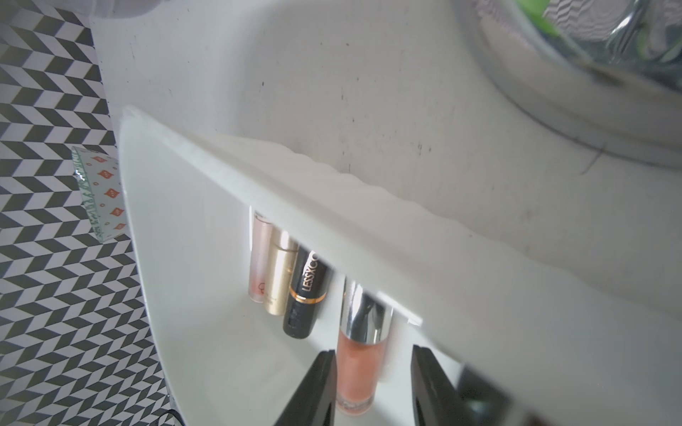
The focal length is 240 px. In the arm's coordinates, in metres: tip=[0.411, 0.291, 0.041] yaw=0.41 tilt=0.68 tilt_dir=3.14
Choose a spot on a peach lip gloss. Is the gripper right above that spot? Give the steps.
Peach lip gloss: at (355, 365)
Where the gripper would land: (389, 339)
Gap right in the image ≈ -0.012 m
Gap up in the image ≈ -0.012 m
Image right, in the arm's axes = (cos(yaw), sin(yaw)) = (cos(0.41), sin(0.41)) = (0.917, 0.399)
Image up, in the arm's axes = (-sin(yaw), cos(yaw)) = (-0.399, 0.917)
Move = gap right · image right + gap up · image up = -0.012 · (0.917, 0.399) + (-0.012) · (-0.399, 0.917) = (-0.006, -0.016) m
Goal = tip + move = (0.411, 0.291) + (-0.006, -0.016) = (0.405, 0.275) m
Distance to move = √((-0.006)² + (-0.016)²) = 0.017 m
Lined up (within 0.02 m)? 0.017 < 0.02, so yes
